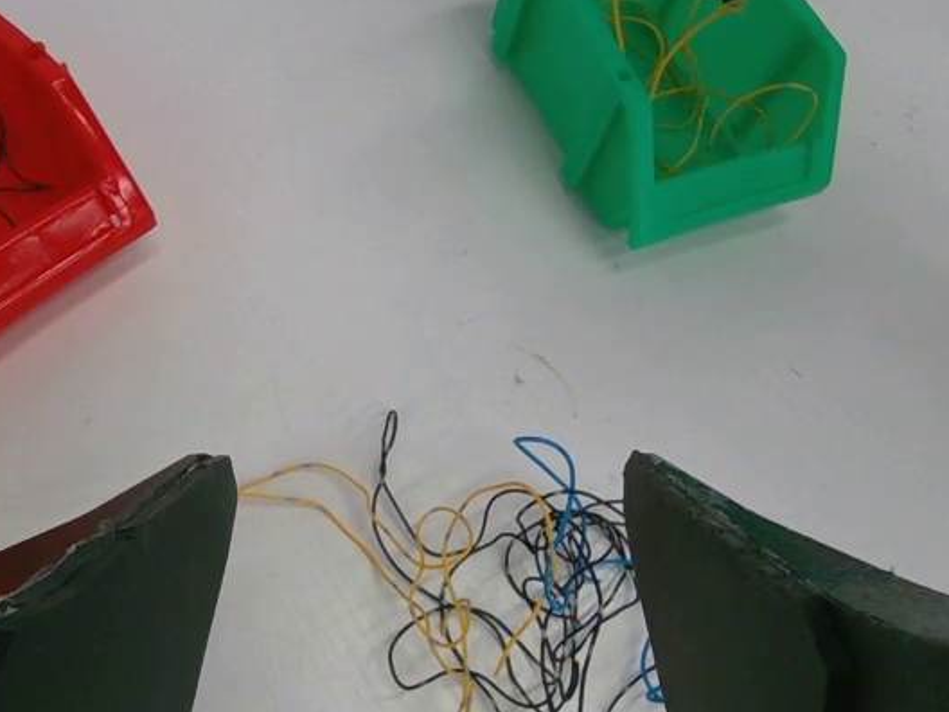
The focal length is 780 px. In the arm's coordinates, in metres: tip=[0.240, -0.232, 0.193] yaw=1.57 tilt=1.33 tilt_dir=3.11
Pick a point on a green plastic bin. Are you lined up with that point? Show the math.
Green plastic bin: pixel (764, 45)
Spot straight below the gripper: (363, 614)
Error right in the image ~ 0.193 m
Error up in the image ~ 0.285 m
Image right, in the arm's axes = (cos(yaw), sin(yaw)) = (cos(1.57), sin(1.57)) = (0.001, 1.000)
Image up, in the arm's axes = (-sin(yaw), cos(yaw)) = (-1.000, 0.001)
Move = error right * image right + error up * image up = 0.193 * (0.001, 1.000) + 0.285 * (-1.000, 0.001) = (-0.285, 0.193) m
New position = tip + move = (0.240, -0.232) + (-0.285, 0.193) = (-0.045, -0.039) m
Distance to move = sqrt((-0.285)**2 + 0.193**2) = 0.344 m
Lined up (within 0.02 m)? 0.344 >= 0.02, so no
